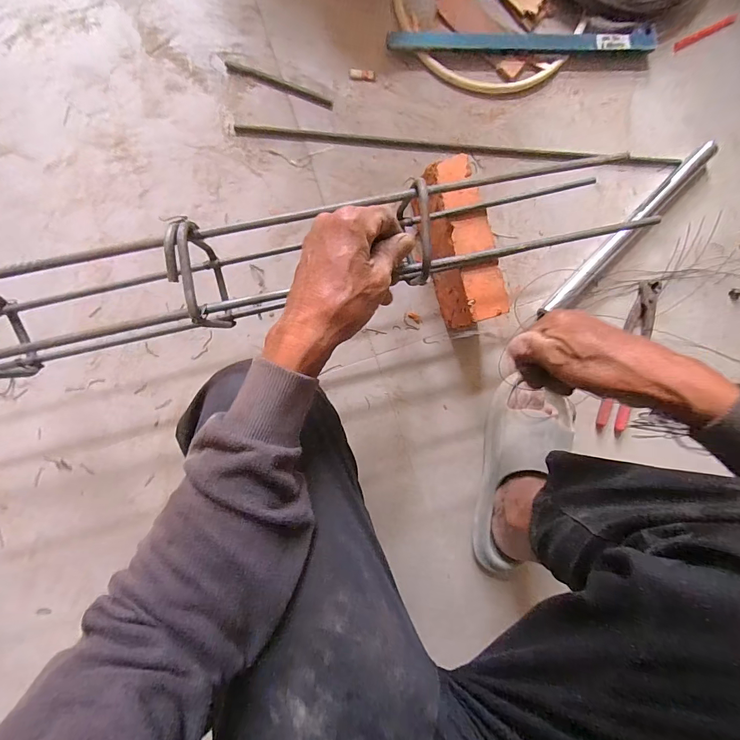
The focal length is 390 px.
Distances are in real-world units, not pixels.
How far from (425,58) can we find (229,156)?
0.296 metres

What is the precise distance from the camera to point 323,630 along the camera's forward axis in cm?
28.0

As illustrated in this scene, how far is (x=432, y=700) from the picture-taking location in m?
0.268

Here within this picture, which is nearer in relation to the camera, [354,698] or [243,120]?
[354,698]

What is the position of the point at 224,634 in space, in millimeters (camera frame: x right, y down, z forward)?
(-94, 171, 250)

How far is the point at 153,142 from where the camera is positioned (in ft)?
1.634

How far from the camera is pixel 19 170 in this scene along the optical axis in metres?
0.477

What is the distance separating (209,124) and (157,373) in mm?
331

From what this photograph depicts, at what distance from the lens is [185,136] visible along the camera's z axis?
50.3 cm

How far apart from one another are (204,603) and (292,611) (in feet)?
0.230

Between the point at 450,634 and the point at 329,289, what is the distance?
1.713 ft

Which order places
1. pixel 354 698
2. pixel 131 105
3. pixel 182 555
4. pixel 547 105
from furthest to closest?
pixel 547 105 > pixel 131 105 > pixel 354 698 > pixel 182 555

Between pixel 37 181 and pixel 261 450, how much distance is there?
1.661 ft

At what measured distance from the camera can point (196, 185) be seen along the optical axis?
0.506m

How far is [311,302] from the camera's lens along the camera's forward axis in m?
0.262

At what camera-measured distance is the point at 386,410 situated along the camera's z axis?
1.773 ft

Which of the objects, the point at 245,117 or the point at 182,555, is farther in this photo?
the point at 245,117

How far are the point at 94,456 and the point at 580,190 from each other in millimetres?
753

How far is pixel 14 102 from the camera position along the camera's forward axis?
1.561ft

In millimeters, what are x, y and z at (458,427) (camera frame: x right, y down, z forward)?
(126, 83, 553)

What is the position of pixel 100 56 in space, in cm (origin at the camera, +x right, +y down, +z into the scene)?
(-33.4, -38.8, 47.8)

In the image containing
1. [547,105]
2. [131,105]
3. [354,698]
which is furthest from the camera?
[547,105]
